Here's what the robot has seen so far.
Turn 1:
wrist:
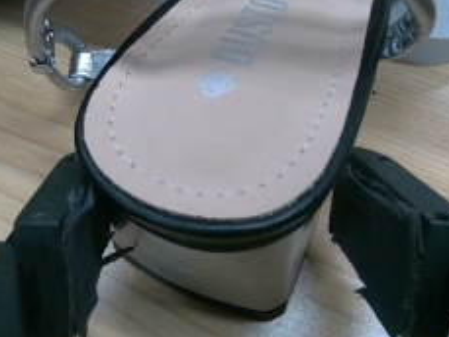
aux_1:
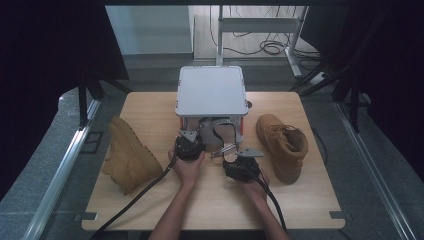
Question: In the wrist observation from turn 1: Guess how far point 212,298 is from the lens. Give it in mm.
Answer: 107

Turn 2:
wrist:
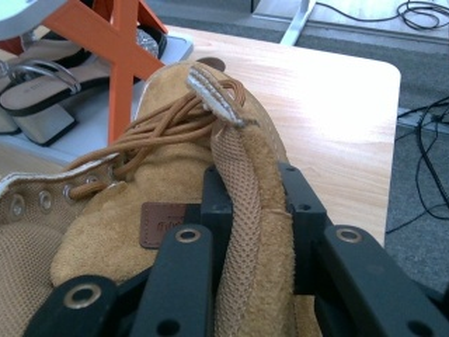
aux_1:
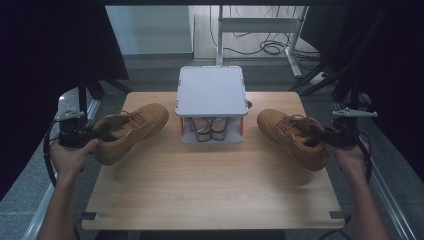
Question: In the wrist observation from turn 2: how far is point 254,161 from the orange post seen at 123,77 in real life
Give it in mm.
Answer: 276

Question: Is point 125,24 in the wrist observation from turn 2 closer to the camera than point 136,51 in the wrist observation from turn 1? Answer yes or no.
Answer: No

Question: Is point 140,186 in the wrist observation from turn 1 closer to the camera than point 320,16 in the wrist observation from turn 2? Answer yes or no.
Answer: Yes

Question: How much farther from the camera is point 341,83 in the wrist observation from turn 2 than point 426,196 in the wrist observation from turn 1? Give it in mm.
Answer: 322

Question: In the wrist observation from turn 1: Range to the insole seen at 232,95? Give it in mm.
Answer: 72

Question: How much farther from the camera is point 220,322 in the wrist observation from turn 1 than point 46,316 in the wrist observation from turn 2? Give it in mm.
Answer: 58

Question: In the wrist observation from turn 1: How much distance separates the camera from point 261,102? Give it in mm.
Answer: 71

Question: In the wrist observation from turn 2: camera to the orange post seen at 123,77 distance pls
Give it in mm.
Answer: 320

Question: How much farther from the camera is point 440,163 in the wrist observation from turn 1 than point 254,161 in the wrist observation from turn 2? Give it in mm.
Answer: 48

